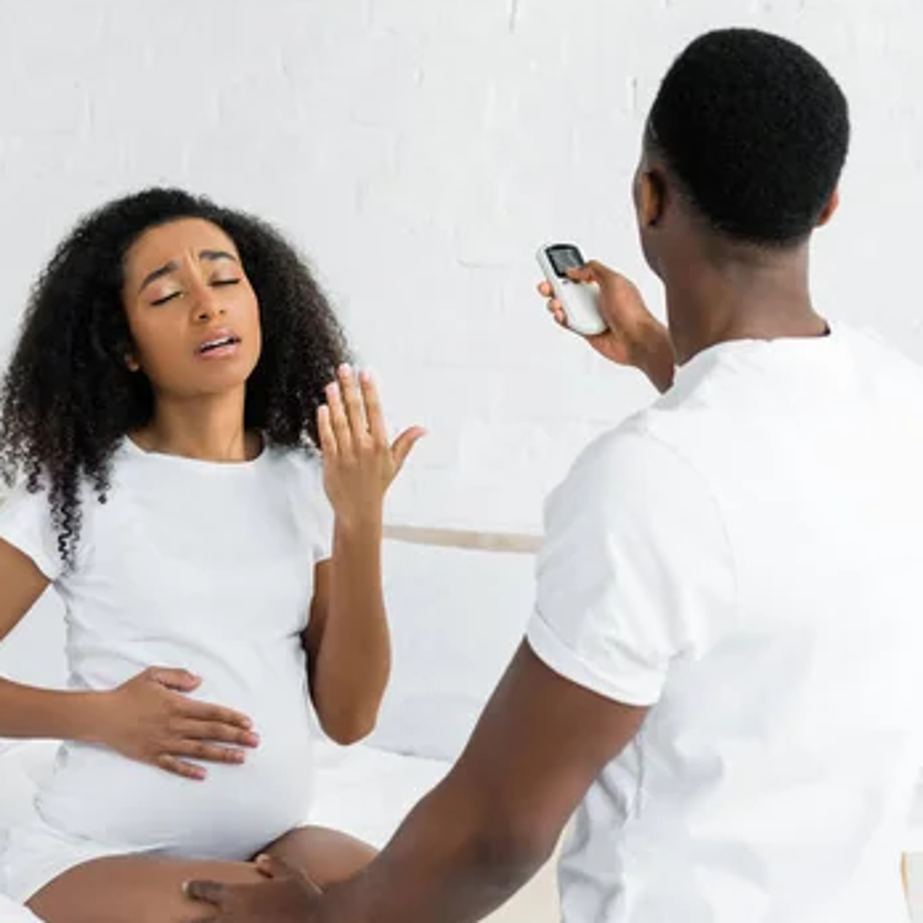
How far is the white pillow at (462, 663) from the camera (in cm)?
289.3
